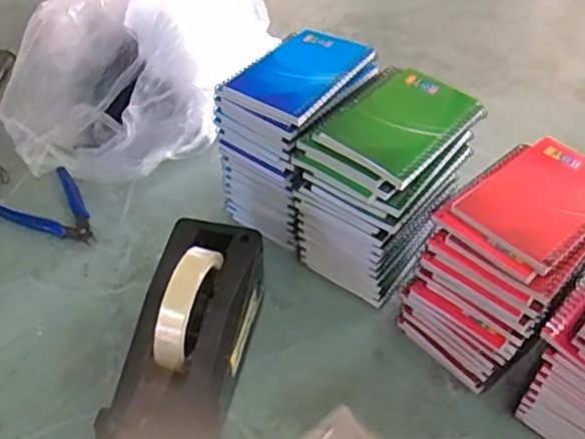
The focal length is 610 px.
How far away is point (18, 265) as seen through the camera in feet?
1.96

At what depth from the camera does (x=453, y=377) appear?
1.737 feet

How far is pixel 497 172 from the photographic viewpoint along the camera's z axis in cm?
48.3

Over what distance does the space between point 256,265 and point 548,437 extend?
267mm

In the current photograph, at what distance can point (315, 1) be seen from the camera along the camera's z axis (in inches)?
42.33

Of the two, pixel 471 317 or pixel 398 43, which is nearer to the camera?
pixel 471 317

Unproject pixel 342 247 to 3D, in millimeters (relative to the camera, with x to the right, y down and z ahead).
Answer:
(45, 25, 548)

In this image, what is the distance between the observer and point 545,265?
41.7 centimetres

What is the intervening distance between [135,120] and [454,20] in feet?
2.09

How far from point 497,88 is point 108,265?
59.2 centimetres

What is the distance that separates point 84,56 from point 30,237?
0.745 feet

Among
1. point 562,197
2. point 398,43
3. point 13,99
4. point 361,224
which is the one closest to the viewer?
point 562,197

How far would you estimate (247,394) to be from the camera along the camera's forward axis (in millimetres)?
516

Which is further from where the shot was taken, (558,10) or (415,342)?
(558,10)

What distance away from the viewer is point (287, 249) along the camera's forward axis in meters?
0.62

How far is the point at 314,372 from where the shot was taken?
1.744ft

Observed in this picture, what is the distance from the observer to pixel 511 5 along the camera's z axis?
1.08 metres

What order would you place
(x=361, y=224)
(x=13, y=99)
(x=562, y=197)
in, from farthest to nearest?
1. (x=13, y=99)
2. (x=361, y=224)
3. (x=562, y=197)

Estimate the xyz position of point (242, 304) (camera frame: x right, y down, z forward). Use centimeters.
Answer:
(-4.0, 6.9, 49.5)

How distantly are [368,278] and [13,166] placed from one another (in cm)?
44.4

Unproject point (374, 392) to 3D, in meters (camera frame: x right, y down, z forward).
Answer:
(0.069, 0.146, 0.515)

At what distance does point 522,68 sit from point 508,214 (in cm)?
54.1

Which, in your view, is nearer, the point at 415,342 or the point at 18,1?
the point at 415,342
